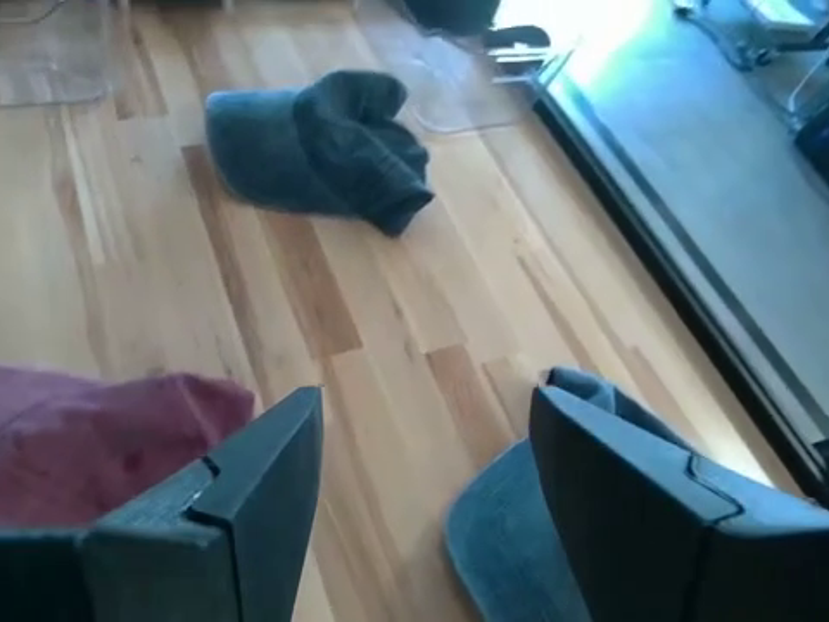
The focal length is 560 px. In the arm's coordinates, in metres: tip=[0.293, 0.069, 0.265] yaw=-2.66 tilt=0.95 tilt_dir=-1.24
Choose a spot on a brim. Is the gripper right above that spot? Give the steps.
Brim: at (505, 546)
Going straight down, the gripper lands at: (307, 587)
Gap right in the image ≈ 0.118 m
Gap up in the image ≈ 0.022 m
Image right, in the arm's axes = (cos(yaw), sin(yaw)) = (cos(-2.66), sin(-2.66)) = (-0.886, -0.463)
Image up, in the arm's axes = (-sin(yaw), cos(yaw)) = (0.463, -0.886)
Move = gap right * image right + gap up * image up = 0.118 * (-0.886, -0.463) + 0.022 * (0.463, -0.886) = (-0.094, -0.074) m
Goal = tip + move = (0.293, 0.069) + (-0.094, -0.074) = (0.199, -0.005) m
Length of the move = sqrt((-0.094)^2 + (-0.074)^2) = 0.120 m
Lined up (within 0.02 m)? 0.120 >= 0.02, so no
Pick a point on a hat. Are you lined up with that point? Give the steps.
Hat: at (316, 154)
Going straight down, the gripper lands at: (307, 587)
Gap right in the image ≈ -0.021 m
Gap up in the image ≈ 0.323 m
Image right, in the arm's axes = (cos(yaw), sin(yaw)) = (cos(-2.66), sin(-2.66)) = (-0.886, -0.463)
Image up, in the arm's axes = (-sin(yaw), cos(yaw)) = (0.463, -0.886)
Move = gap right * image right + gap up * image up = -0.021 * (-0.886, -0.463) + 0.323 * (0.463, -0.886) = (0.168, -0.276) m
Goal = tip + move = (0.293, 0.069) + (0.168, -0.276) = (0.461, -0.207) m
Length of the move = sqrt(0.168^2 + (-0.276)^2) = 0.323 m
Lined up (within 0.02 m)? 0.323 >= 0.02, so no
